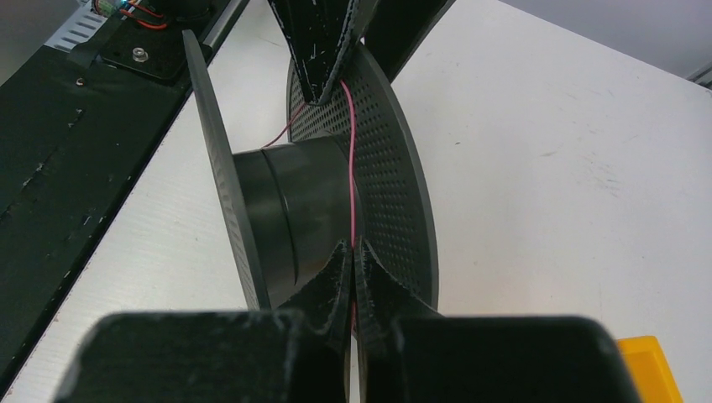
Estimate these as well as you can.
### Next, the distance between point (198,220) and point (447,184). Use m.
Roughly 0.238m

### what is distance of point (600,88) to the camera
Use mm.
Roughly 508mm

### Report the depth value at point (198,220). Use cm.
Roughly 29.7cm

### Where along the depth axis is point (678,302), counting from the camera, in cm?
Roughly 38.4cm

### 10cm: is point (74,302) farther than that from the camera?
Yes

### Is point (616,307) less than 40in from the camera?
Yes

